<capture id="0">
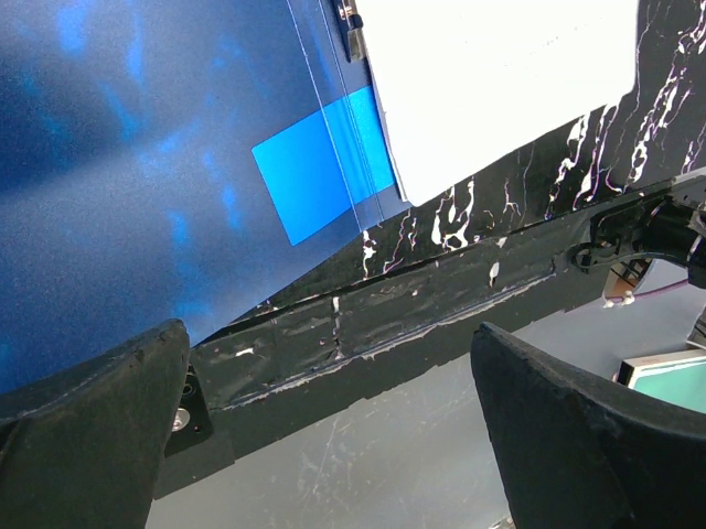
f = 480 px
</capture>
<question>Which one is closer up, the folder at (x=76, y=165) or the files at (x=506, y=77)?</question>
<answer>folder</answer>
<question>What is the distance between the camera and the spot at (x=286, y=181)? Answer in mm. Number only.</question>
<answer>296</answer>
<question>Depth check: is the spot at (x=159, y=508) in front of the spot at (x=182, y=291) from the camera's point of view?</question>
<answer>no</answer>
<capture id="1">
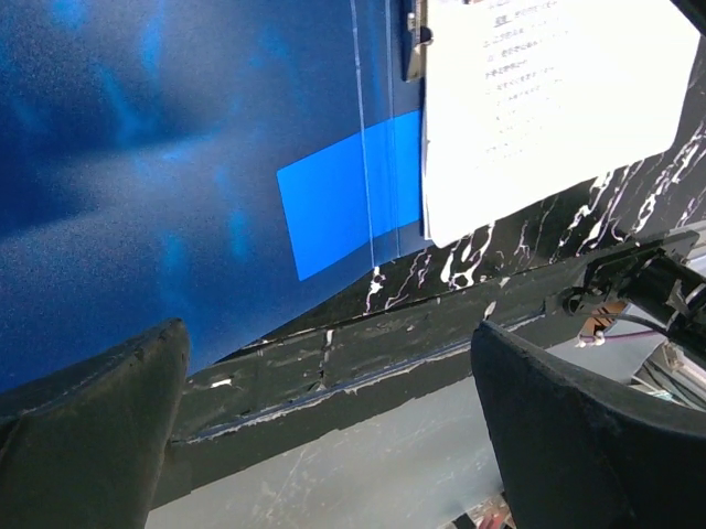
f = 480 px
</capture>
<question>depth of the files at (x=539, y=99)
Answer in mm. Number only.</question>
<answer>291</answer>
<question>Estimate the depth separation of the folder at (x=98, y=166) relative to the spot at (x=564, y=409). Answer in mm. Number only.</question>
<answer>94</answer>
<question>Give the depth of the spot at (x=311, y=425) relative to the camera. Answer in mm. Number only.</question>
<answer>375</answer>
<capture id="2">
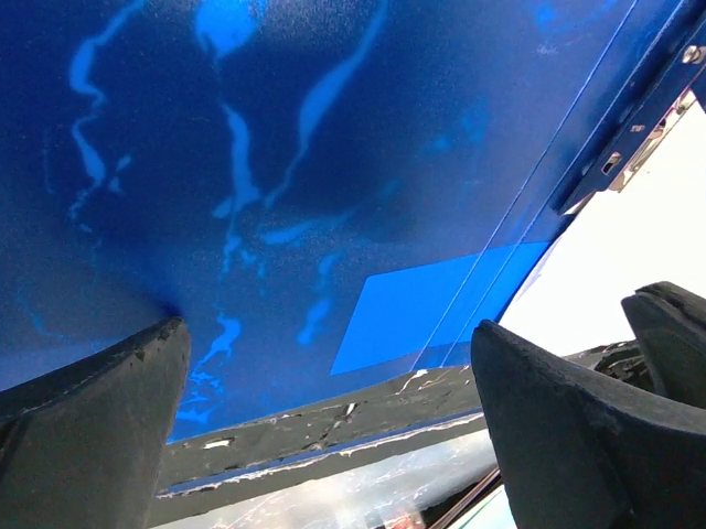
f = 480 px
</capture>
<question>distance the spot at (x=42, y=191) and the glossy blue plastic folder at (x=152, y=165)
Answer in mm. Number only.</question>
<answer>23</answer>
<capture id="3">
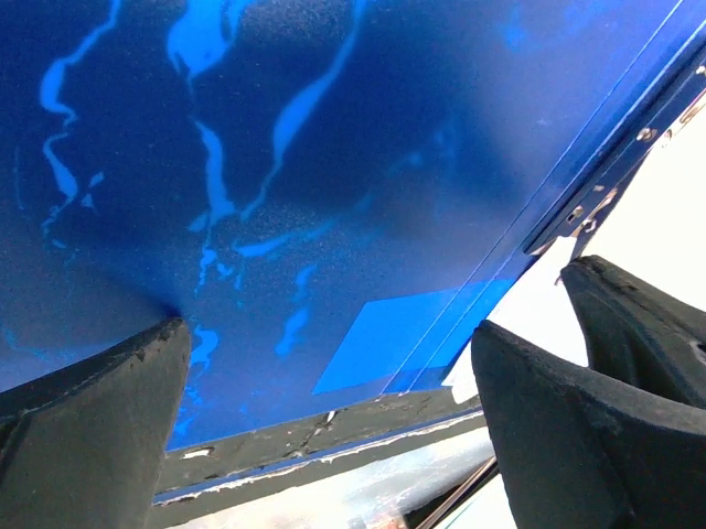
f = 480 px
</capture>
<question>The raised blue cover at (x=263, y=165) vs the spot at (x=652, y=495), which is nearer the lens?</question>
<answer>spot at (x=652, y=495)</answer>
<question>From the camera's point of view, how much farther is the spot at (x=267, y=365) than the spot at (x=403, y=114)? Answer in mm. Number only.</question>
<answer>70</answer>
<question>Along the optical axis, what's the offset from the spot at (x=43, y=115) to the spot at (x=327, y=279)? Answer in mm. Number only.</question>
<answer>79</answer>
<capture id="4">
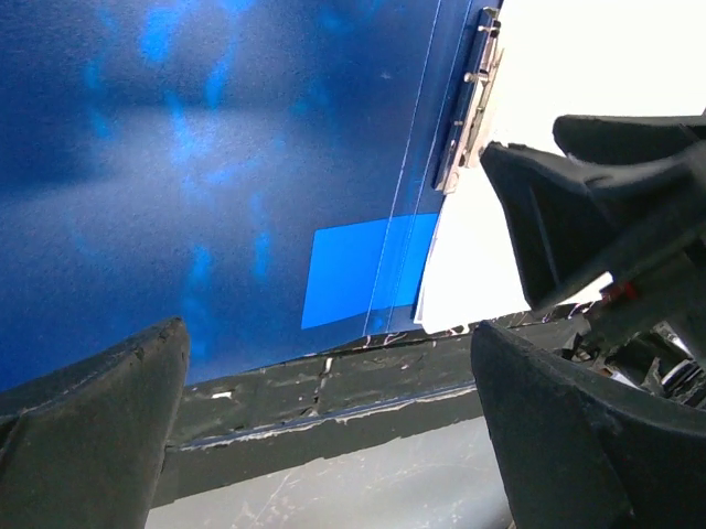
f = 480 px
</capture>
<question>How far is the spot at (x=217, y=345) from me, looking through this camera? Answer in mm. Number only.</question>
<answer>282</answer>
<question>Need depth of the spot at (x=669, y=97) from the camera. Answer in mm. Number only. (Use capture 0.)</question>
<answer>468</answer>
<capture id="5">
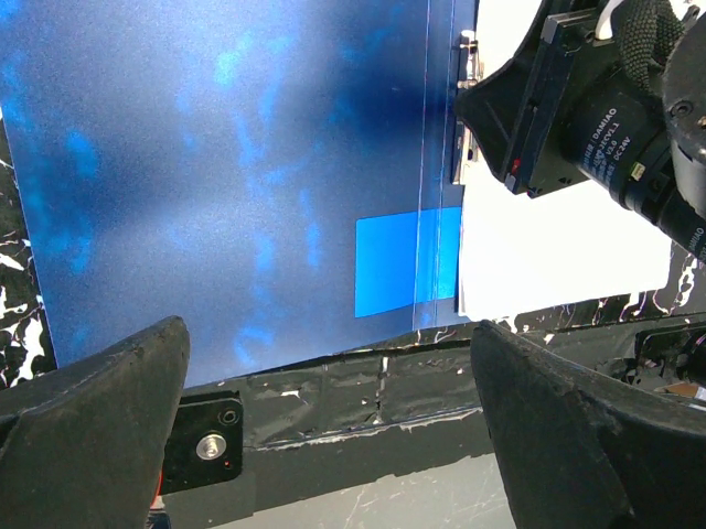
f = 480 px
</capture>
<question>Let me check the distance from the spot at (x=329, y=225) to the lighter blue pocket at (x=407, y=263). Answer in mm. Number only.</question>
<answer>70</answer>
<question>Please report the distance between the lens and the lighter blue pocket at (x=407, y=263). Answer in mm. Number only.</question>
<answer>349</answer>
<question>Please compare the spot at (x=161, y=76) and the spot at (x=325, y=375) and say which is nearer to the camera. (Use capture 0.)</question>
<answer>spot at (x=161, y=76)</answer>
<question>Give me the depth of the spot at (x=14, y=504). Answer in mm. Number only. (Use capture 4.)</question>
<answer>67</answer>
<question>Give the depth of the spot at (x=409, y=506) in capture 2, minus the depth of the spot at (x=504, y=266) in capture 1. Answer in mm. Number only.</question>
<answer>307</answer>
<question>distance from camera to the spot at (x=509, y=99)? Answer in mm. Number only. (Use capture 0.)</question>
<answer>354</answer>
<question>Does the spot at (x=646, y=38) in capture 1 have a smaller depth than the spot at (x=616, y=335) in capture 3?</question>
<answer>no</answer>
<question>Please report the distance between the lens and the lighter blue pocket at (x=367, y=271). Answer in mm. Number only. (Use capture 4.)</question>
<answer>306</answer>
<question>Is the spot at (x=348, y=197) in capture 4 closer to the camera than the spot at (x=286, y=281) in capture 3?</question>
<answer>no</answer>
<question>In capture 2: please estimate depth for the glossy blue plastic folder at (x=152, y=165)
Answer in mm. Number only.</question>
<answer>102</answer>
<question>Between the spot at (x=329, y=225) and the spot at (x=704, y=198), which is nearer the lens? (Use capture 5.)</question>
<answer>spot at (x=704, y=198)</answer>
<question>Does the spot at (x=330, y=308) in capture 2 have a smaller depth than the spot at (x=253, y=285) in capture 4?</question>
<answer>yes</answer>
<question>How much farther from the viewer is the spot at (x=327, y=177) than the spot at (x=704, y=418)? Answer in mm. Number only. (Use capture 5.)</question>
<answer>228</answer>
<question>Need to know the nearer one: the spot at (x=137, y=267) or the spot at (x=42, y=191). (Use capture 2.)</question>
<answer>spot at (x=42, y=191)</answer>
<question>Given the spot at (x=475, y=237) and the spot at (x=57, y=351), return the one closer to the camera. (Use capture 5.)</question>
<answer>spot at (x=57, y=351)</answer>
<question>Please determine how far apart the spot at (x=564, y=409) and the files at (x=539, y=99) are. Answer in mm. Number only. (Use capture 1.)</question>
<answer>248</answer>
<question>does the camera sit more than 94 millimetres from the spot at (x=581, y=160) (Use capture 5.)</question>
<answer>yes</answer>
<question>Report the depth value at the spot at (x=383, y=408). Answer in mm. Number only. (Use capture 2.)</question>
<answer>297</answer>
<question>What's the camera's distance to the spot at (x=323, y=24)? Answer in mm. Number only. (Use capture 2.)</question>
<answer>94</answer>
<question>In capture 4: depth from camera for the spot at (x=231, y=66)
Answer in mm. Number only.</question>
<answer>201</answer>
